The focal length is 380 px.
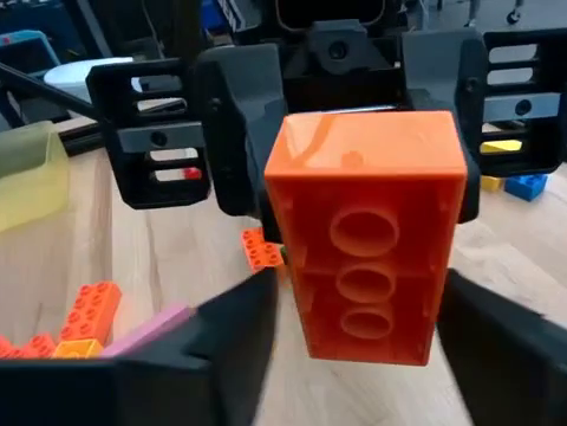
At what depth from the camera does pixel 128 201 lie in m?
0.165

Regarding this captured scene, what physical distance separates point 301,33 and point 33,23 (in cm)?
298.1

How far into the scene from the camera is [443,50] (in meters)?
0.122

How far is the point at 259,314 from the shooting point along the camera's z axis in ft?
0.264

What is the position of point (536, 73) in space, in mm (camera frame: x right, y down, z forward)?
(102, -56, 145)

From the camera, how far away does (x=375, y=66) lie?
0.141 meters

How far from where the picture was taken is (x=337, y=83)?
0.145 meters

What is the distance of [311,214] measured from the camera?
70 millimetres

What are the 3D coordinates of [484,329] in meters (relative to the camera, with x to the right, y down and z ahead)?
(0.041, 0.024, 0.074)

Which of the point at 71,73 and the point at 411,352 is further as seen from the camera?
the point at 71,73

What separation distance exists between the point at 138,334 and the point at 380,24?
0.981 feet

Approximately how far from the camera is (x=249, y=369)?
0.076 m

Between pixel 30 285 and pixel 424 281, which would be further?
pixel 30 285

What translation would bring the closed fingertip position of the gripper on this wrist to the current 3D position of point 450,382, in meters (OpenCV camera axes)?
(0.101, 0.105, 0.160)

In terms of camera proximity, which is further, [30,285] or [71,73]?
[71,73]

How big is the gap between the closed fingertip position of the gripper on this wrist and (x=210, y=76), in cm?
8.1

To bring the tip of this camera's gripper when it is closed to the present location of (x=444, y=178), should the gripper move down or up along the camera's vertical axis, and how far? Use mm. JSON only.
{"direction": "up", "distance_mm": 25}

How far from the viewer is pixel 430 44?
12.3cm

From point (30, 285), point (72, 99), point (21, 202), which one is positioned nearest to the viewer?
point (30, 285)

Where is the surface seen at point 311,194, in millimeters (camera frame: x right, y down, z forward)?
(5, -3, 67)

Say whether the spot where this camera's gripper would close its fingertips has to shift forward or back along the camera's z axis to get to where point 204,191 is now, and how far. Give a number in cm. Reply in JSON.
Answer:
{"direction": "forward", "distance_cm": 6.4}

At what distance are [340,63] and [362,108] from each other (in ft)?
0.062

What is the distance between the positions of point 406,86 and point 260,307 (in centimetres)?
8.7

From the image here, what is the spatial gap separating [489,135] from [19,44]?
280.0 centimetres

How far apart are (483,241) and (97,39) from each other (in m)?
3.064

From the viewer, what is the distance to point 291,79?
145 millimetres

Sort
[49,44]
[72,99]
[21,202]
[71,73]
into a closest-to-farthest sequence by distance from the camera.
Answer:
[21,202]
[72,99]
[71,73]
[49,44]
